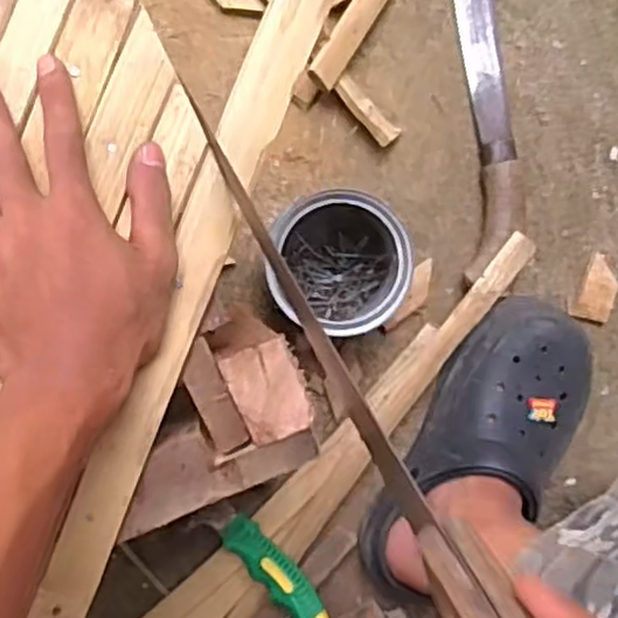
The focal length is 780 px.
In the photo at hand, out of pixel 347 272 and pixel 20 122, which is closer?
pixel 20 122

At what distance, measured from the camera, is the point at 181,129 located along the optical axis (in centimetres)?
39.6

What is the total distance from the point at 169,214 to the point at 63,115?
0.234 ft

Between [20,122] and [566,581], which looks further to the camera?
[566,581]

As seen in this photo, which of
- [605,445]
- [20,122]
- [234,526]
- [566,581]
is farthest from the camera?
[605,445]

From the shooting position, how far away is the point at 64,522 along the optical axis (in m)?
0.398

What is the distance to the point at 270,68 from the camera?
15.66 inches

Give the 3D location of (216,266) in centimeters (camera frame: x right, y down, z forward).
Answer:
(-5.0, -2.2, 40.4)

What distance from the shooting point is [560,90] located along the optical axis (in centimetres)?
71.9

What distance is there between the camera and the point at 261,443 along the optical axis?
421 mm

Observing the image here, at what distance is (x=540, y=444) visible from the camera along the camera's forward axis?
26.07 inches

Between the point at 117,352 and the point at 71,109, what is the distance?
0.124 m

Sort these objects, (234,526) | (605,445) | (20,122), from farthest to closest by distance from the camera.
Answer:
1. (605,445)
2. (234,526)
3. (20,122)

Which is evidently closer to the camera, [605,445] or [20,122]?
[20,122]

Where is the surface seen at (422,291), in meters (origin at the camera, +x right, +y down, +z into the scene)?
(0.095, -0.016, 0.707)

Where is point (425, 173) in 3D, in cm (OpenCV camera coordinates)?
(9.8, -12.0, 70.6)

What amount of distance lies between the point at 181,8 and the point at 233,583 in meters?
0.513

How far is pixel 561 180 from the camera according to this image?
28.53 inches

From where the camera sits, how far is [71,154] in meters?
0.366

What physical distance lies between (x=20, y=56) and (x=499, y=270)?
17.00 inches

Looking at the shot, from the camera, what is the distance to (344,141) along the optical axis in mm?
694

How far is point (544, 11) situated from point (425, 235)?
219 mm

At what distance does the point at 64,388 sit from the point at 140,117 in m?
0.149
